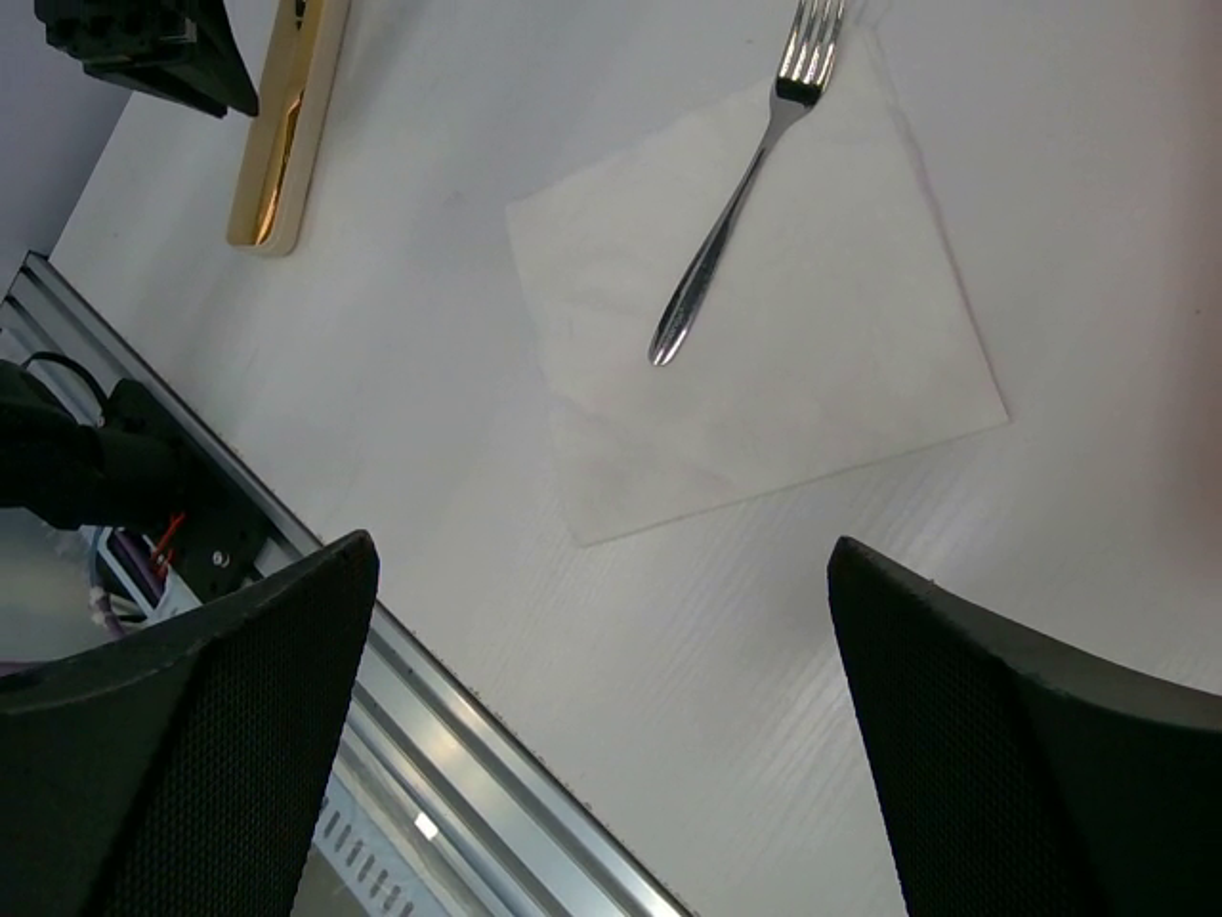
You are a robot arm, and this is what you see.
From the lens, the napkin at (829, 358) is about 32.9 centimeters away.
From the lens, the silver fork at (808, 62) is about 35.2 centimeters away.
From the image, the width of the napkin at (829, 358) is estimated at 19.8 centimeters.
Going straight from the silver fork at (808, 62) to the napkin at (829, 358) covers 14.6 centimeters.
